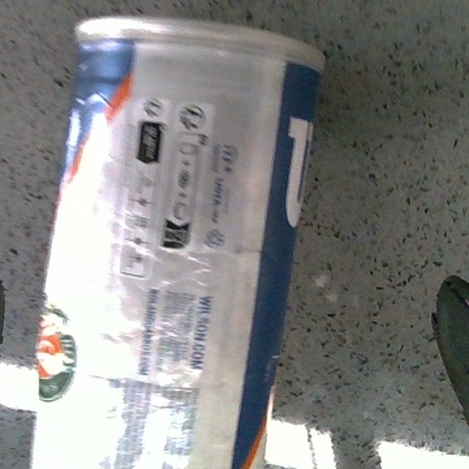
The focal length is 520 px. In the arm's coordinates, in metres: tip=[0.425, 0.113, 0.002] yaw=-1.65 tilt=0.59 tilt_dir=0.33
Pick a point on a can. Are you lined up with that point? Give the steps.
Can: at (190, 125)
Going straight down, the gripper lands at: (227, 265)
Offset right in the picture ≈ -0.009 m
Offset up in the picture ≈ 0.033 m
Picture right, in the arm's axes = (cos(yaw), sin(yaw)) = (cos(-1.65), sin(-1.65)) = (-0.079, -0.997)
Picture up, in the arm's axes = (-sin(yaw), cos(yaw)) = (0.997, -0.079)
Move = offset right · picture right + offset up · picture up = -0.009 · (-0.079, -0.997) + 0.033 · (0.997, -0.079) = (0.034, 0.006) m
Goal = tip + move = (0.425, 0.113) + (0.034, 0.006) = (0.459, 0.119) m
Distance to move = √(0.034² + 0.006²) = 0.035 m
Lined up (within 0.02 m)? 0.035 ≥ 0.02, so no
